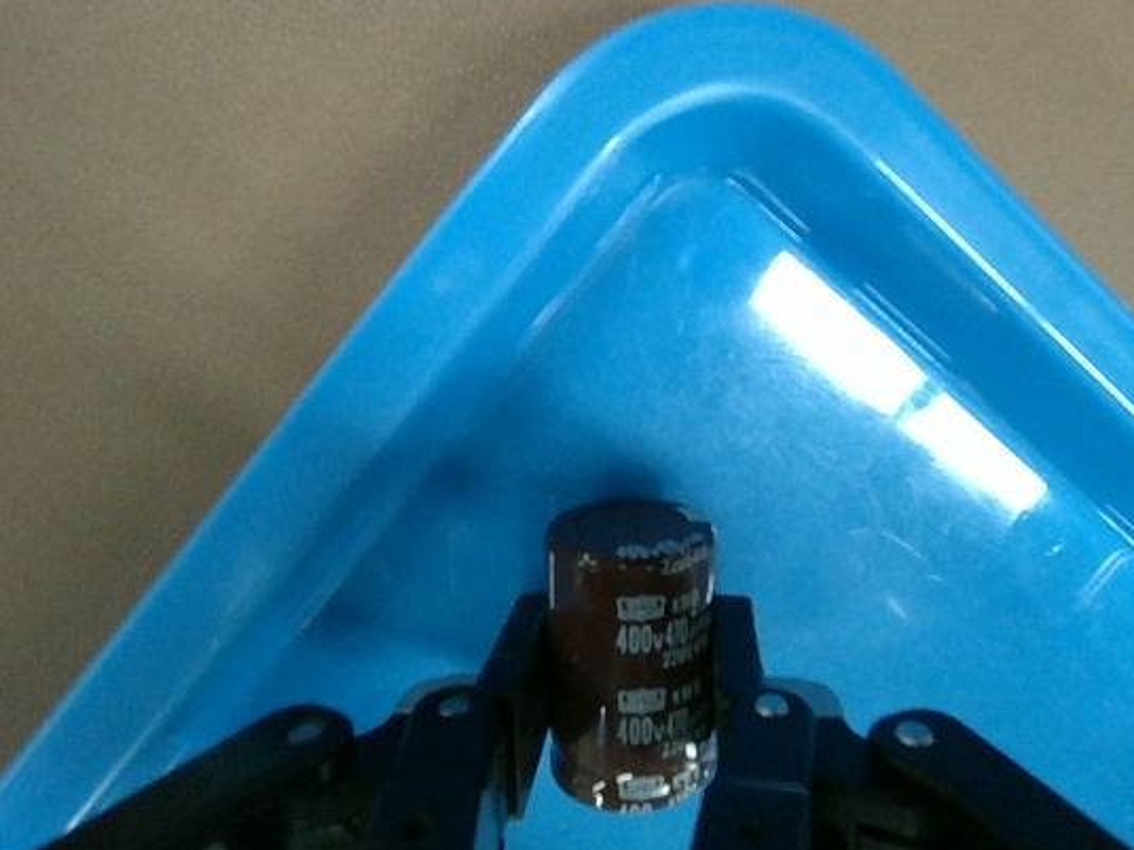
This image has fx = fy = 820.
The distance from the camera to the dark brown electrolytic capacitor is 12 cm.
